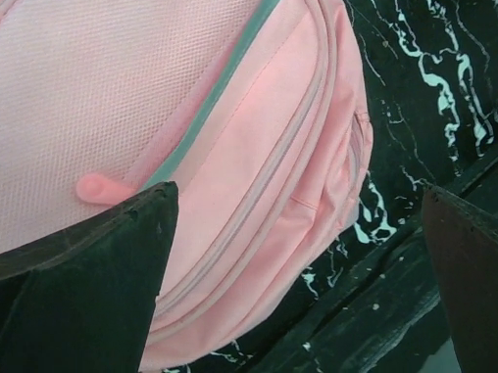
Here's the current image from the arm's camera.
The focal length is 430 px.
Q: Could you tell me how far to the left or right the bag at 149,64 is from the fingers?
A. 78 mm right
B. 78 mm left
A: B
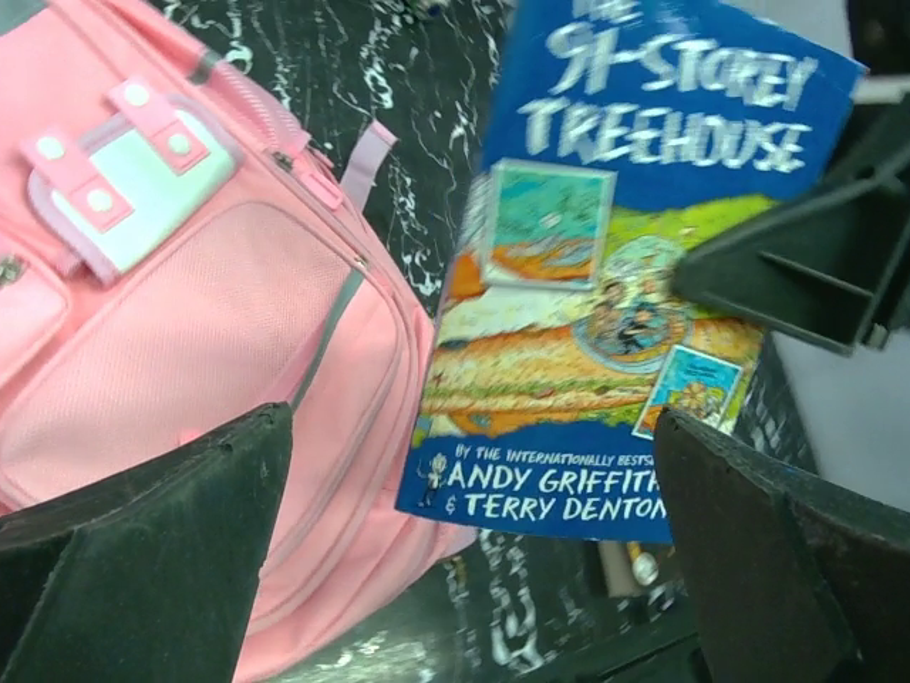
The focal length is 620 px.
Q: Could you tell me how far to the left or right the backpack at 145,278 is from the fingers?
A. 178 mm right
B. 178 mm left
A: B
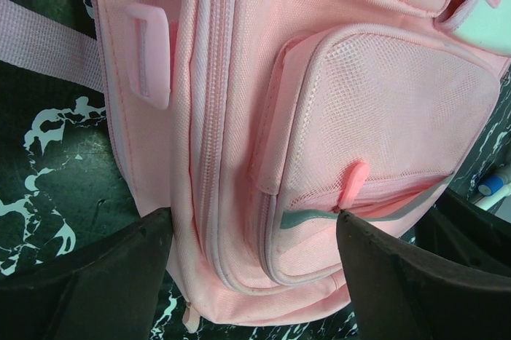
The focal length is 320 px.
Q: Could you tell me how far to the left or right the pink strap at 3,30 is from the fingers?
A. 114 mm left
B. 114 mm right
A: A
